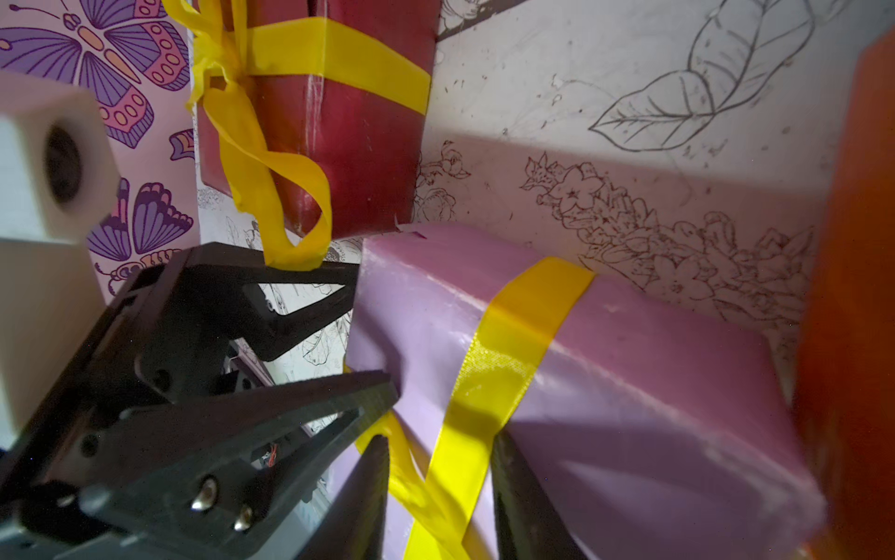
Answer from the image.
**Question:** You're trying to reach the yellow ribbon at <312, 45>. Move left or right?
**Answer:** From what I can see, left.

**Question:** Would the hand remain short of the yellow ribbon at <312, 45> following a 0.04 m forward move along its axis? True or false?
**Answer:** true

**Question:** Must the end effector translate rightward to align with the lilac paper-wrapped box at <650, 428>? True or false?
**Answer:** true

